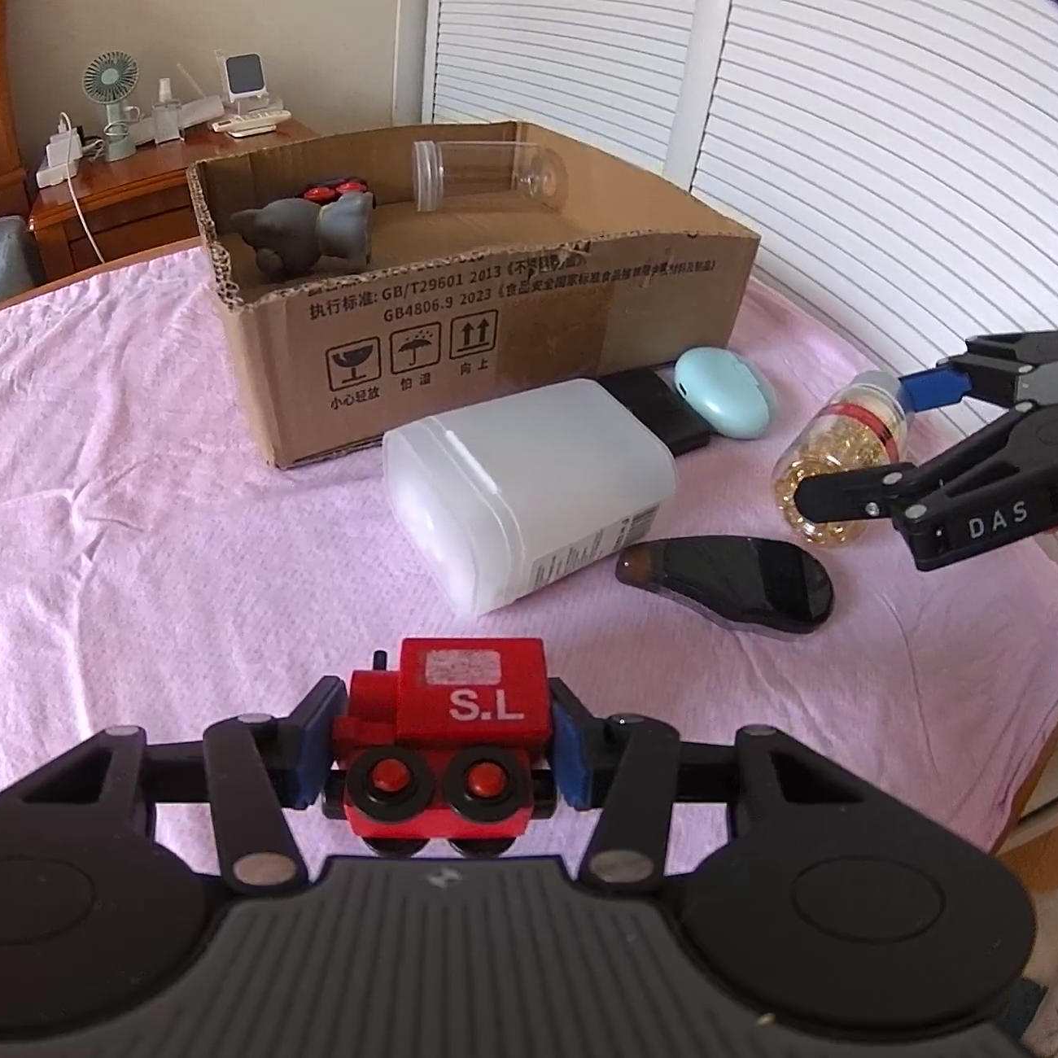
Would nudging the white bottle @ (167, 111) leftward in the camera's view give it more room from the red toy train @ (439, 744)?
A) yes
B) no
-> A
Sweeping the white bottle @ (167, 111) away from the red toy train @ (439, 744) means moving it which way in the image, left or right?
A) left
B) right
-> A
To find the pink cover @ (113, 560) in a copy of this photo rotated 180 degrees, should you look on the left or right?
A) right
B) left
-> A
